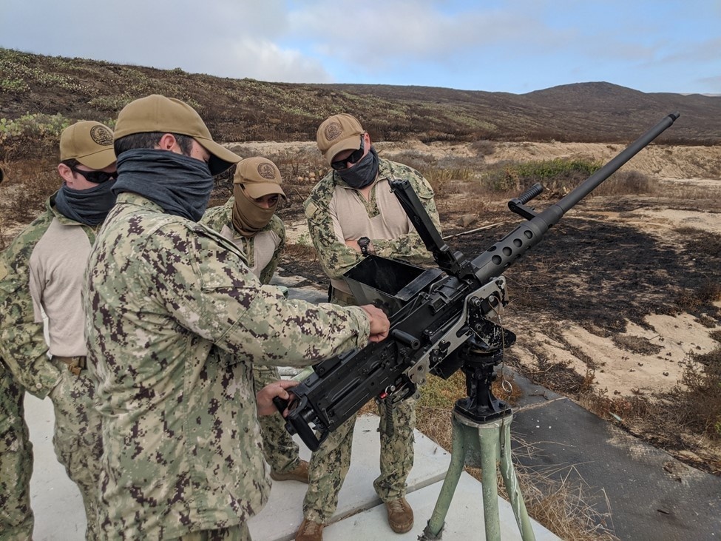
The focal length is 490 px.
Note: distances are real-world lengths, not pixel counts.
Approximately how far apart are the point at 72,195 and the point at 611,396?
4660 mm

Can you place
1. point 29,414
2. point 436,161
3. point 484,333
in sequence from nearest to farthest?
point 484,333 < point 29,414 < point 436,161

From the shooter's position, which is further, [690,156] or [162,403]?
[690,156]

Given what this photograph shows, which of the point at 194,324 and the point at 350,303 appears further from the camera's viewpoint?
the point at 350,303

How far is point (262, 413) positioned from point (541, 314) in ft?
17.9

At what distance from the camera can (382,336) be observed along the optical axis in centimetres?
168

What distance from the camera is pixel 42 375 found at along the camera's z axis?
2197mm

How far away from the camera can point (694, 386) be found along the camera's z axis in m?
4.59

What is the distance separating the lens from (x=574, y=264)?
8.42 metres

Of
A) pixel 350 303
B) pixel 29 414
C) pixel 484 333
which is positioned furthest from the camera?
pixel 29 414

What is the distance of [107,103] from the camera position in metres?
23.0

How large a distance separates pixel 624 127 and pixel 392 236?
200ft

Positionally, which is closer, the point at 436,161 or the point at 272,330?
the point at 272,330

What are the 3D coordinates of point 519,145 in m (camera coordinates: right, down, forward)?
(9.08, -7.14, 27.84)

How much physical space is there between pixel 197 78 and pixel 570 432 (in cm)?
3741

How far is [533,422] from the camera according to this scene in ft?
13.8

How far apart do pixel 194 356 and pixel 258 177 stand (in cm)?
160

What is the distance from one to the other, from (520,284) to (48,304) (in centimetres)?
674

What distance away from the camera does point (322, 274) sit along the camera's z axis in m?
8.20

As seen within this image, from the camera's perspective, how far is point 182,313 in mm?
1324

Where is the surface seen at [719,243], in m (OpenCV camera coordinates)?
(6.41, -0.48, 8.71)

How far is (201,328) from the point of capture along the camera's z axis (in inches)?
52.6

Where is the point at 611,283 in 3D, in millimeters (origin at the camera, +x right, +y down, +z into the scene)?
(3854, 205, 7492)
